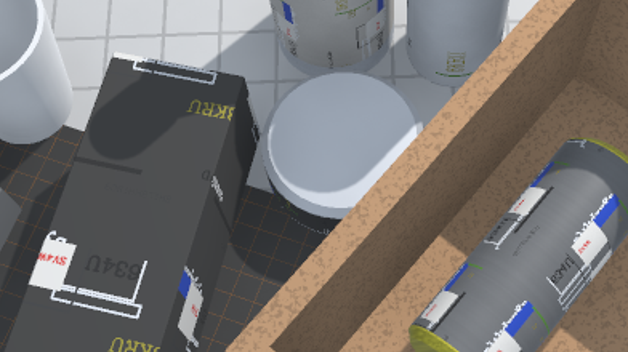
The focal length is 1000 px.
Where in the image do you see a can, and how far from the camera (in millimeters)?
[531,268], 458 millimeters

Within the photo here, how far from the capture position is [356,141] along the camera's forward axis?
51.3cm

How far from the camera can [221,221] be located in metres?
0.510

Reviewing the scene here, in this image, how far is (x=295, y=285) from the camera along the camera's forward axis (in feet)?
1.301

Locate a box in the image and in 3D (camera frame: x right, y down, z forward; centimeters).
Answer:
(124, 277), at (-8.7, 4.7, 45.9)

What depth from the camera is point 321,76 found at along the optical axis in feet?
1.735

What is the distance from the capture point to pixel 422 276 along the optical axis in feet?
1.690

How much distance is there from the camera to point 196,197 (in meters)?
0.471
